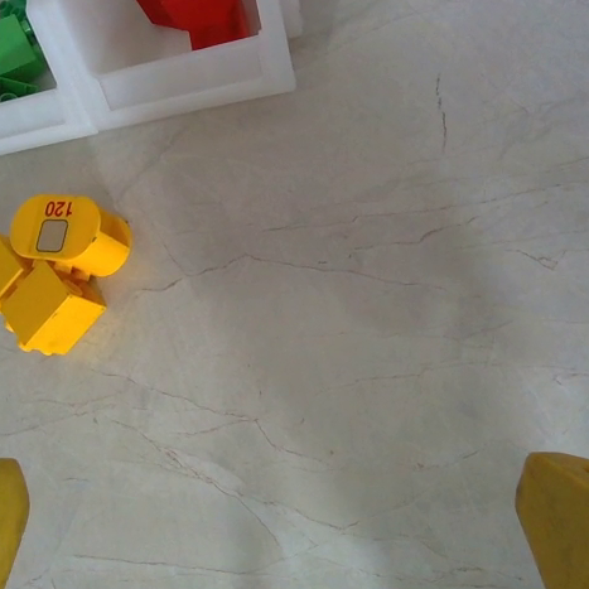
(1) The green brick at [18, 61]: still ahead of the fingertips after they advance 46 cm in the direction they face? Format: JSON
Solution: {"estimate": false}
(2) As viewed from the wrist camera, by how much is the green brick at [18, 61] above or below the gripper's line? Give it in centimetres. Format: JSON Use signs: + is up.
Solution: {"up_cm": 6.9}
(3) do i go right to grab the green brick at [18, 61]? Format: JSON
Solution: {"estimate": false}
